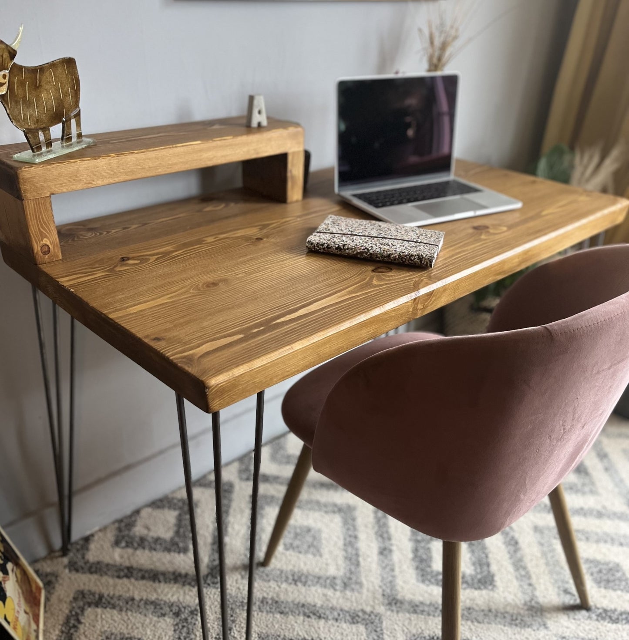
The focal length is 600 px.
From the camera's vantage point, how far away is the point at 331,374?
111 cm

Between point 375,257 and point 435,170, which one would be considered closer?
point 375,257

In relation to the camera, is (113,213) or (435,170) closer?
(113,213)

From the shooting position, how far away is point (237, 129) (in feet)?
3.60

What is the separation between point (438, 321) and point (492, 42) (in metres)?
0.88

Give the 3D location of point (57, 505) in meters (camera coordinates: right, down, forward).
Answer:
(-0.56, 0.41, 1.31)

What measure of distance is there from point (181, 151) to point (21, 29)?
275mm

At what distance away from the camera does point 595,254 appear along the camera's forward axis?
1.00 m

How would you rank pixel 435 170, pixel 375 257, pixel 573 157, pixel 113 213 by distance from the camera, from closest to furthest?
1. pixel 375 257
2. pixel 113 213
3. pixel 435 170
4. pixel 573 157

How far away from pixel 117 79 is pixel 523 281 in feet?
2.67

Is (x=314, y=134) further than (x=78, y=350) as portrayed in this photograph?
Yes

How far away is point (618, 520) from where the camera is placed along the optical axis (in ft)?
4.76

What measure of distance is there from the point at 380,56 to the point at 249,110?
52 centimetres

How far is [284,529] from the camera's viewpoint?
4.18ft

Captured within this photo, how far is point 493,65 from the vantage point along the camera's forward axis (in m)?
1.78

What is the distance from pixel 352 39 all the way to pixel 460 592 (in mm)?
1183

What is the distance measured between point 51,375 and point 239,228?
1.61ft

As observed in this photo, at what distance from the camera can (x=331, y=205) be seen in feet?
3.96

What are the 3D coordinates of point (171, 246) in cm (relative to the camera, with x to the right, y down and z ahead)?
(-24, -12, 100)

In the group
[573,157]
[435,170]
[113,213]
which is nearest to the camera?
[113,213]

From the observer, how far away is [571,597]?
49.4 inches

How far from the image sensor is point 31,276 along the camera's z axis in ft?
3.04

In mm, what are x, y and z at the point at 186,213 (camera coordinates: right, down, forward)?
(-245, -202, 1144)
